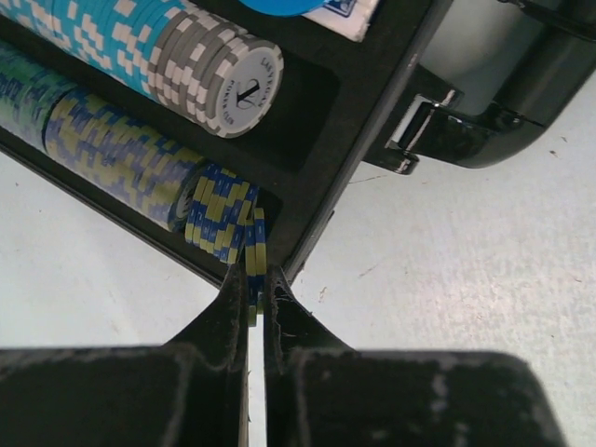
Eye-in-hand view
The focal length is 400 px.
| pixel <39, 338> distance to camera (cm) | 34 |
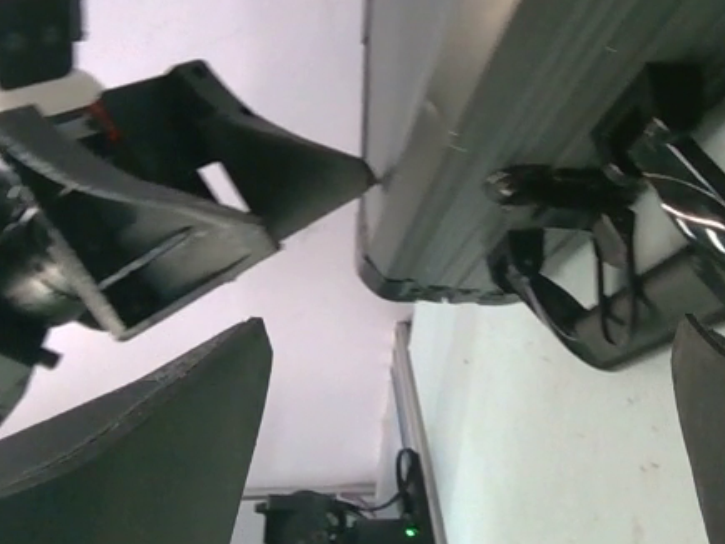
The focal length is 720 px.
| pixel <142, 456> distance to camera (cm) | 10 |
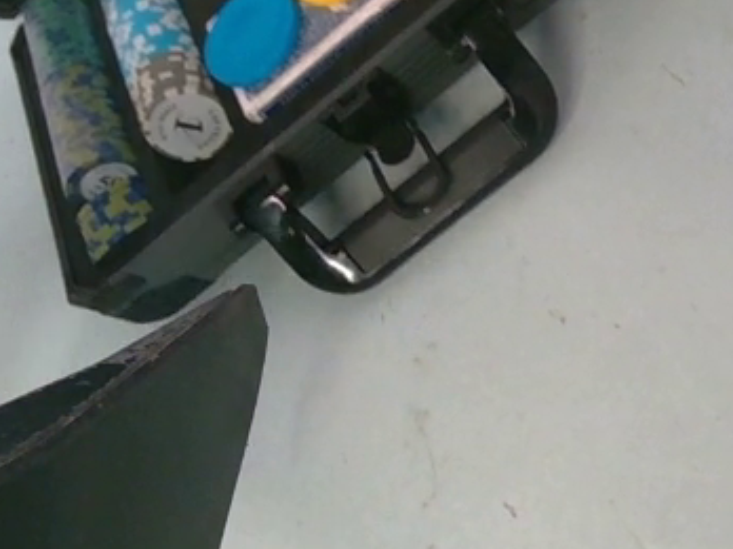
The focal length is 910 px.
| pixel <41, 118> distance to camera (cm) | 50 |
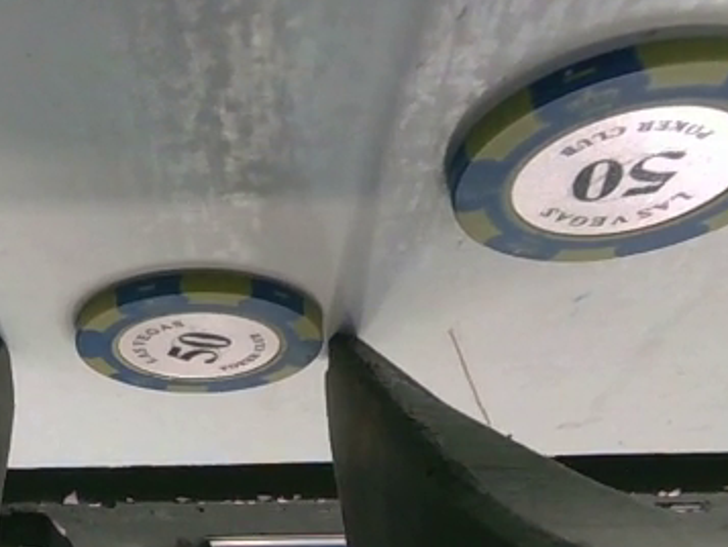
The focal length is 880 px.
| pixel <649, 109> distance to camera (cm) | 10 |
